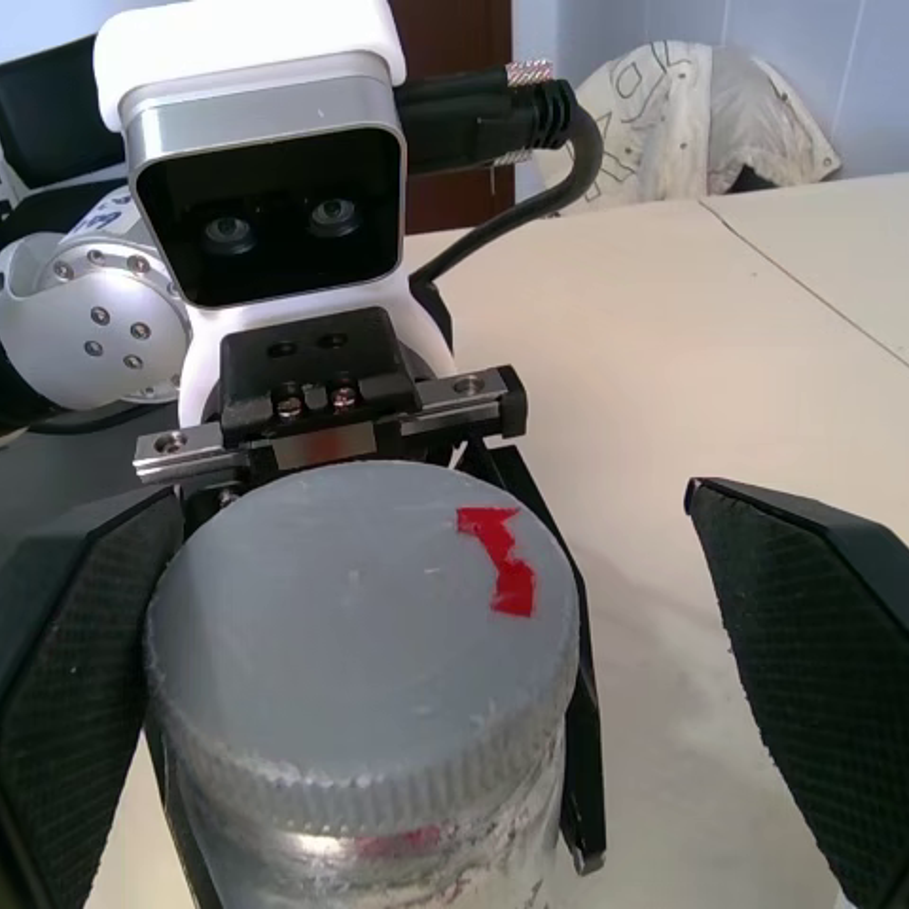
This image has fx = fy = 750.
[request] What's the distance from my viewpoint to the lid?
[reply] 76 mm
[request] how wide would u say the lid is
[reply] 44 mm
